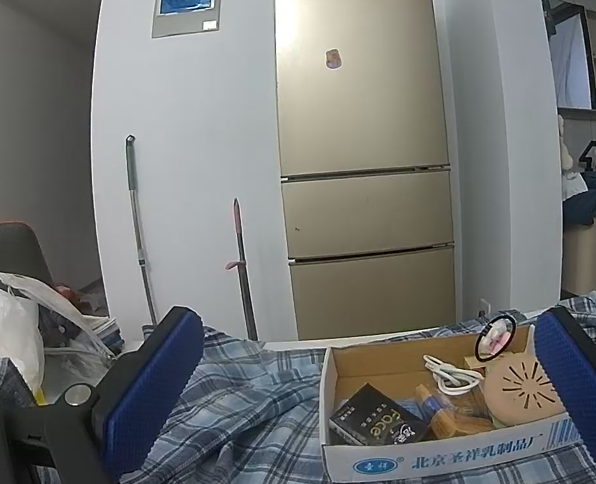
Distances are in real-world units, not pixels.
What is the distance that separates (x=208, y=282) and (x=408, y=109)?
3.706 ft

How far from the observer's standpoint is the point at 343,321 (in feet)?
4.085

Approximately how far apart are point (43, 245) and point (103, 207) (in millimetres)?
1687

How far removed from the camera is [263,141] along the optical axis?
1659 mm

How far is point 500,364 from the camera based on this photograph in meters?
0.310

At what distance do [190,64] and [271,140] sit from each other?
0.517 meters

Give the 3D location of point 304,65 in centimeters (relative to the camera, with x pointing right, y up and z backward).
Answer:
(0.6, 52.9, -112.4)

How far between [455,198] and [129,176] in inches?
58.81

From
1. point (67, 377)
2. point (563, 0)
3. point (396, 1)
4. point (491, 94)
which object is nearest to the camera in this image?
point (67, 377)

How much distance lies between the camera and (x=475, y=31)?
1.317 m

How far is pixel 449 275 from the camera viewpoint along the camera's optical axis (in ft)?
3.993

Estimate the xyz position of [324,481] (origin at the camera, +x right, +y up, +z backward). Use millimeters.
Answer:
(12, -190, -274)

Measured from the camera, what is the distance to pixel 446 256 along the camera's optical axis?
120.7 cm

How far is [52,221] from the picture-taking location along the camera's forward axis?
2.976 m

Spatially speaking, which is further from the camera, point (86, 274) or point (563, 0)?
point (86, 274)

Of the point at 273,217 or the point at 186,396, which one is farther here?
the point at 273,217

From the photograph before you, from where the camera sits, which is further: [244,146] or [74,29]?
[74,29]

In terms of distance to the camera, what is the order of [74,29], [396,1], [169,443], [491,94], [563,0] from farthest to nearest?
[74,29], [563,0], [491,94], [396,1], [169,443]

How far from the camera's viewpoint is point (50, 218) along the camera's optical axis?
2.944 meters

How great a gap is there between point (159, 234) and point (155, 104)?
57.4 centimetres

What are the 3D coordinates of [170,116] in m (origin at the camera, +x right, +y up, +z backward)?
(-0.585, 0.534, -1.649)

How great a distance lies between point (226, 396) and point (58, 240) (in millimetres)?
3368

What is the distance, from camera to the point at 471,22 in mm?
1332
